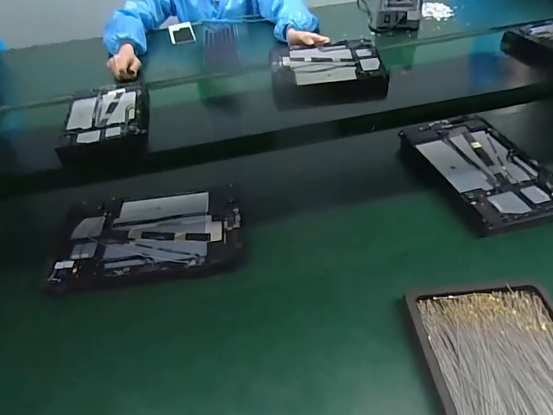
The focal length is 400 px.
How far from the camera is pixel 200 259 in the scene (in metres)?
0.503

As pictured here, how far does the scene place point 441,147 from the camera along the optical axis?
2.109ft

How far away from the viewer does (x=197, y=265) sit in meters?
0.497

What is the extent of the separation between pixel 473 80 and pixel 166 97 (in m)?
1.355

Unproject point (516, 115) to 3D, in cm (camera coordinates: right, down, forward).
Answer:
(85.0, -32.5, 140.8)

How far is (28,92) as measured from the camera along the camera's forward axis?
121.2cm

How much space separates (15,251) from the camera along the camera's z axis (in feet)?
4.344

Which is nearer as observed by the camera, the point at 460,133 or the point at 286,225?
the point at 286,225

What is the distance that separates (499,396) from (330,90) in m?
0.654

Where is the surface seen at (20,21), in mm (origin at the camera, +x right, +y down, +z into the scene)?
(-808, -588, 1254)

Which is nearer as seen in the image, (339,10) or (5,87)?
(5,87)

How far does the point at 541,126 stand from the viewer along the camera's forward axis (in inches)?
53.78

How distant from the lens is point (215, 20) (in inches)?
48.41

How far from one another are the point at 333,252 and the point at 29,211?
1.217 meters

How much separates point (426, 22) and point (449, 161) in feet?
2.122

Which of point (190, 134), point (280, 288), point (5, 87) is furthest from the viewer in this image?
point (190, 134)

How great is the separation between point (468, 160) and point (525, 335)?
303 millimetres

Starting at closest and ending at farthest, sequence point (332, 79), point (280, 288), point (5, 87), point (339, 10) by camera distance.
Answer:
point (280, 288)
point (332, 79)
point (5, 87)
point (339, 10)

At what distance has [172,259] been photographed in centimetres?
50.3

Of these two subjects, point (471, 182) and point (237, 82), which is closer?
point (471, 182)

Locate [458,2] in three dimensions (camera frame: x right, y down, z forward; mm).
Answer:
(611, -688, 1331)

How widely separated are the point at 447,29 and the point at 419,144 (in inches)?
23.39

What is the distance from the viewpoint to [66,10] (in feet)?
4.606
